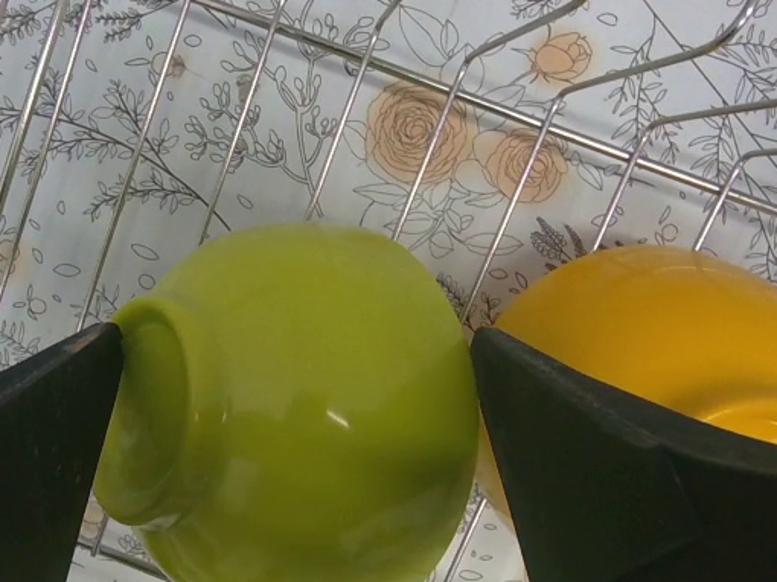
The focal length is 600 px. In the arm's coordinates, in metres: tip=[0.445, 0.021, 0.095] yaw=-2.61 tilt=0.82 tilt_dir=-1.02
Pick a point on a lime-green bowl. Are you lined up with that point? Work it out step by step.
Lime-green bowl: at (288, 460)
Going straight down, the gripper lands at: (296, 341)
Offset right in the picture ≈ 0.000 m
Offset up in the picture ≈ -0.018 m
Picture right, in the arm's axes = (cos(yaw), sin(yaw)) = (cos(-2.61), sin(-2.61)) = (-0.862, -0.507)
Picture up, in the arm's axes = (-sin(yaw), cos(yaw)) = (0.507, -0.862)
Move = offset right × picture right + offset up × picture up = 0.000 × (-0.862, -0.507) + (-0.018) × (0.507, -0.862) = (-0.009, 0.016) m
New position = tip + move = (0.445, 0.021) + (-0.009, 0.016) = (0.436, 0.037) m
Distance to move = √((-0.009)² + 0.016²) = 0.018 m
Lined up (within 0.02 m)? 0.018 < 0.02, so yes
